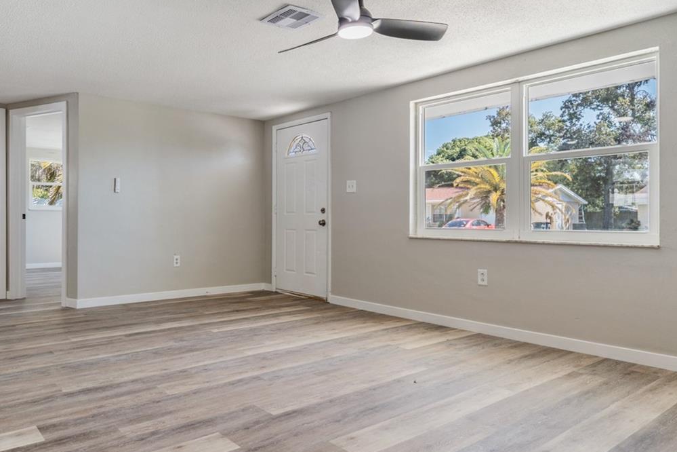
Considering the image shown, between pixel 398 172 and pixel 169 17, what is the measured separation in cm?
271

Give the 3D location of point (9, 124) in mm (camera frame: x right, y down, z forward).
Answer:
(-3802, -1173, 5290)

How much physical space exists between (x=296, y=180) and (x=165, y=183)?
160 cm

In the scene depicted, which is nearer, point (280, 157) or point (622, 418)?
point (622, 418)

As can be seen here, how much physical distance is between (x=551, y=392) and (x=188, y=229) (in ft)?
13.9

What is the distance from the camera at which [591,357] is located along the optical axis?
3817 mm

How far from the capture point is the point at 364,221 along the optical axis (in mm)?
5407

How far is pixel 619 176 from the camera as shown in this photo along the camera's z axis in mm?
3822

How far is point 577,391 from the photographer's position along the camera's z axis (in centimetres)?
307

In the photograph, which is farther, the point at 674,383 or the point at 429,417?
the point at 674,383

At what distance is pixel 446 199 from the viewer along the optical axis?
15.8 feet

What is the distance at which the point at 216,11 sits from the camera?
119 inches

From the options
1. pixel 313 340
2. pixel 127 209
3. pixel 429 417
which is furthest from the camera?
pixel 127 209

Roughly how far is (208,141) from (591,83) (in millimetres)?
4048

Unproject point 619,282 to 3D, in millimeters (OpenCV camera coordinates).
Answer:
(1847, 369, 3756)

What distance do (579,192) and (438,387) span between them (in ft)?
6.37

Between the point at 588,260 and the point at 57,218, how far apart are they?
8.48 meters

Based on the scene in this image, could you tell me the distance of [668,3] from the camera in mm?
3321

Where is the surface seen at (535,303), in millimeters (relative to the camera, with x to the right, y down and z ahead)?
(1459, 581, 4172)

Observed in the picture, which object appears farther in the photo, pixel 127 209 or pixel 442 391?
pixel 127 209

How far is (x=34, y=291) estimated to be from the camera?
5.90 meters

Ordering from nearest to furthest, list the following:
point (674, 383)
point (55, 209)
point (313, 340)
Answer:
point (674, 383), point (313, 340), point (55, 209)

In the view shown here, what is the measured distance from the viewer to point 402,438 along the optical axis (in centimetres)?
231
